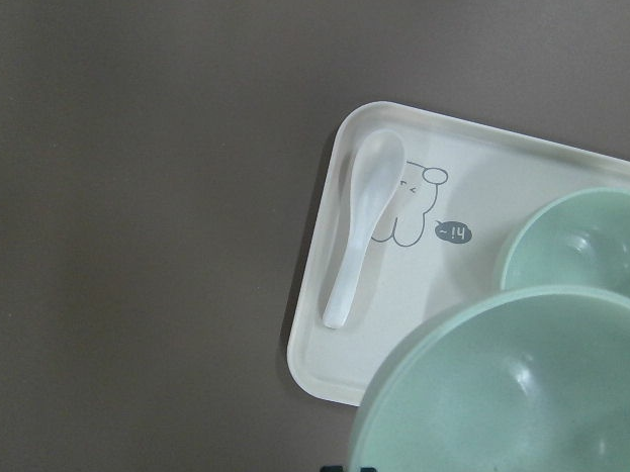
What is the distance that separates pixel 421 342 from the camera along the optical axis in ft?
0.582

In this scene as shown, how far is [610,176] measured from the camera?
14.09 inches

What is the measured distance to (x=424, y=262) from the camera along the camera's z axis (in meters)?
0.354

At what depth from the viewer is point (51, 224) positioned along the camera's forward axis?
1.119 feet

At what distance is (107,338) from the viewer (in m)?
0.346

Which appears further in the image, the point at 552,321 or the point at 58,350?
the point at 58,350

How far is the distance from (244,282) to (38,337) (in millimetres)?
155

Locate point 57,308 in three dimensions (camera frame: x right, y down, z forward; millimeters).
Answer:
(-189, 53, 344)

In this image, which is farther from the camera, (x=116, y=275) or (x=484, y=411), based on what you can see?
(x=116, y=275)

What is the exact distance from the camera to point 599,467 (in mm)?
193

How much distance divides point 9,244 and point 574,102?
1.415ft

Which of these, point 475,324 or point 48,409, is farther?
point 48,409

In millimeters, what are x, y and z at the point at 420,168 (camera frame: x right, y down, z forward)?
(78, -50, 351)

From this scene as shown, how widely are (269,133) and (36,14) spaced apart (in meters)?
0.184

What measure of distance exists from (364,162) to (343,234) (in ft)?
0.180

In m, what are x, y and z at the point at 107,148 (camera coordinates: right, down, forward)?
(-0.150, -0.064, 0.341)

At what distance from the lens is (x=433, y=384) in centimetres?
19.4

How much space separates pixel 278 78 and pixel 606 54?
0.814ft

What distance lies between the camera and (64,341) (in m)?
0.345

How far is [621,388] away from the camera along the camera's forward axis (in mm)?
188

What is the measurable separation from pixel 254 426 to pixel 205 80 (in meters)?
0.259
